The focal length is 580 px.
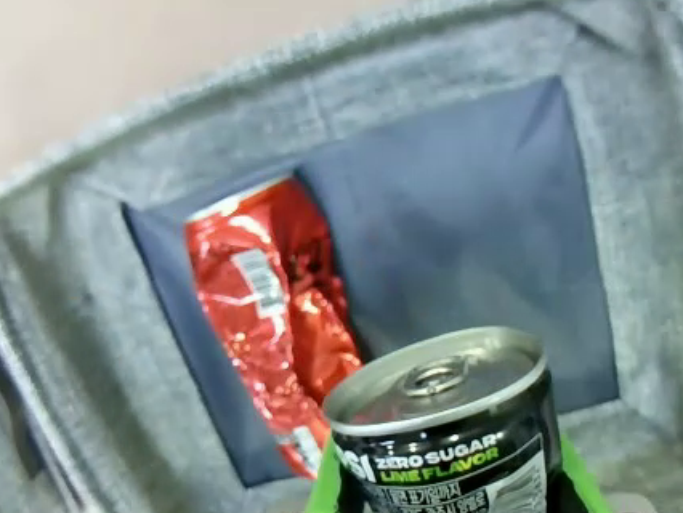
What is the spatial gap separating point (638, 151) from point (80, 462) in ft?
0.890

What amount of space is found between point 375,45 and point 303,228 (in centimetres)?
7.8

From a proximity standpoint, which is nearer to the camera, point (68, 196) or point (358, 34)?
point (358, 34)

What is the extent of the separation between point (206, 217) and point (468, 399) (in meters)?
0.144

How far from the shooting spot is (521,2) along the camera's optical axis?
0.185 metres

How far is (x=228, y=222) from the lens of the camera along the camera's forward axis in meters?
0.219

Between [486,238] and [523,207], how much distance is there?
0.021m

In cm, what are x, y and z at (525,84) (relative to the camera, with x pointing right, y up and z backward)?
(7.4, 7.2, -22.7)

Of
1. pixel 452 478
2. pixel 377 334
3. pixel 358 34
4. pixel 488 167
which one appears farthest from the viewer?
pixel 377 334

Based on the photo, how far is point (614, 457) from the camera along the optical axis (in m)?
0.256

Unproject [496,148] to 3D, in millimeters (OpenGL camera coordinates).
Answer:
(63, 46, -237)

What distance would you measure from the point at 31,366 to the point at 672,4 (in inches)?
10.71

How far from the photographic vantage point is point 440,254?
253 millimetres

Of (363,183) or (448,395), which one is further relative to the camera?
(363,183)

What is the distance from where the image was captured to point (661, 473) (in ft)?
0.759

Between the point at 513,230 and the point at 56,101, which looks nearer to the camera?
the point at 513,230

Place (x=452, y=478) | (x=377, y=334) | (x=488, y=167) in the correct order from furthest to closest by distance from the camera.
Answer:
(x=377, y=334) → (x=488, y=167) → (x=452, y=478)

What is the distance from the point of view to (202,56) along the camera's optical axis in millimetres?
254

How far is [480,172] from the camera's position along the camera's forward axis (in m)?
0.241

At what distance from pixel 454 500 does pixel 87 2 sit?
0.275 m

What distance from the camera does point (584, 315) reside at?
249 millimetres

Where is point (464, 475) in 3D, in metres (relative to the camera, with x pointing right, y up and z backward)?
(0.022, -0.041, -0.103)

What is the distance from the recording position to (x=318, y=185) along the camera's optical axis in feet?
0.833
